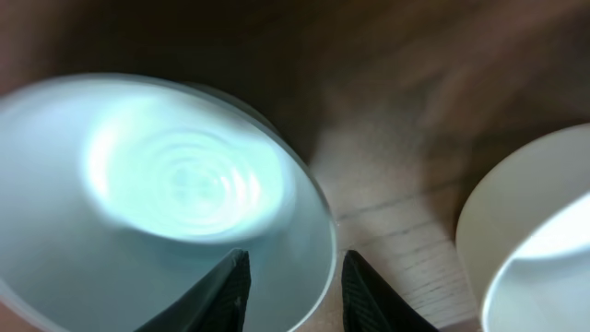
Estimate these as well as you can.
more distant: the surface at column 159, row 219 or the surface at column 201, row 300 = The surface at column 159, row 219.
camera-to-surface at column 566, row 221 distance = 6.0in.
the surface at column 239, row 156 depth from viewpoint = 5.0in.
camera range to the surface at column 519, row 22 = 4.4in.
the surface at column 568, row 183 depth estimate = 3.8in.
